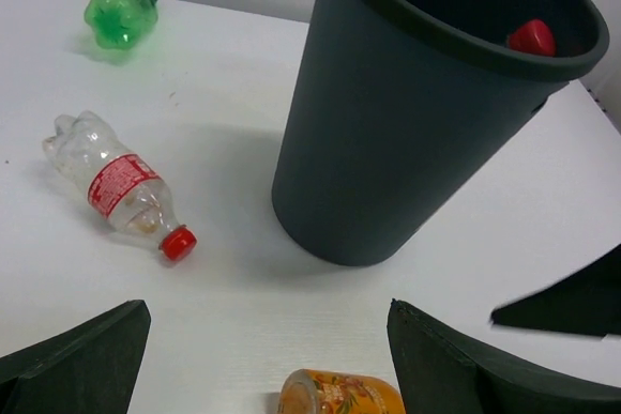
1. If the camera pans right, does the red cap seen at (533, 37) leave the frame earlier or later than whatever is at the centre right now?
Later
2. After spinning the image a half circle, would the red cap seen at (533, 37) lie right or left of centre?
Left
